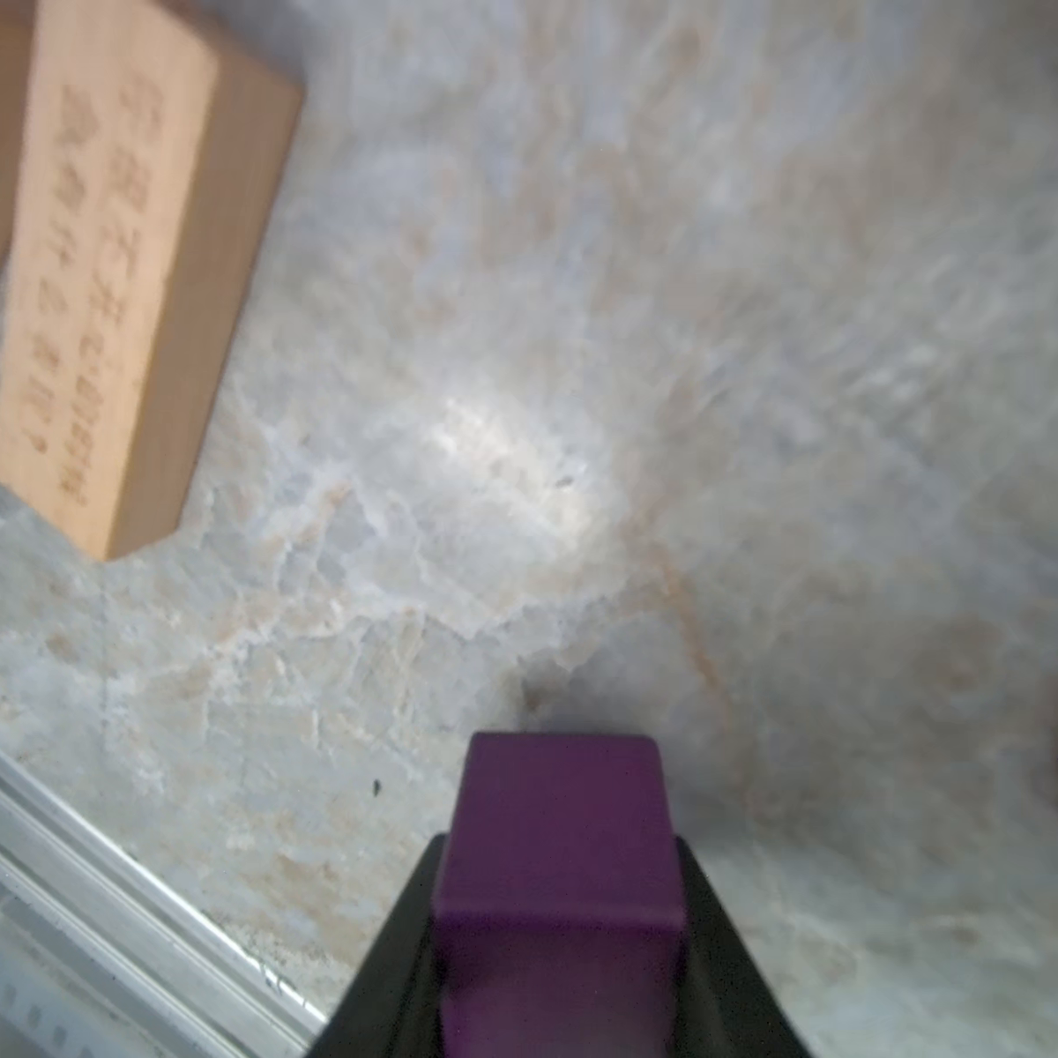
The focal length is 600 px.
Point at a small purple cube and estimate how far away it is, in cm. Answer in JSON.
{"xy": [562, 912], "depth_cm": 7.0}
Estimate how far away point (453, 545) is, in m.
0.09
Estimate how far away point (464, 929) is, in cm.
7.0
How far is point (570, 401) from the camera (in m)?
0.08
